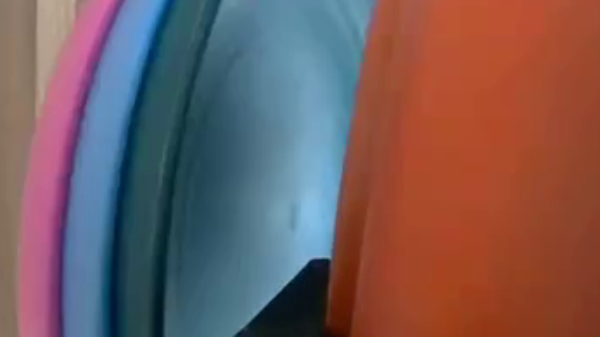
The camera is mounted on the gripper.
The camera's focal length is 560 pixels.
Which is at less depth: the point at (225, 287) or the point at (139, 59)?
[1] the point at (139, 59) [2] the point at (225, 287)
1
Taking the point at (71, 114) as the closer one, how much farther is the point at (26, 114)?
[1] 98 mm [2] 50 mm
2
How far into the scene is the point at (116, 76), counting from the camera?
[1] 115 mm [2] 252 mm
1
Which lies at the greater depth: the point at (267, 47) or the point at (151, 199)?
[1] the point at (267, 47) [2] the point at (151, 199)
1
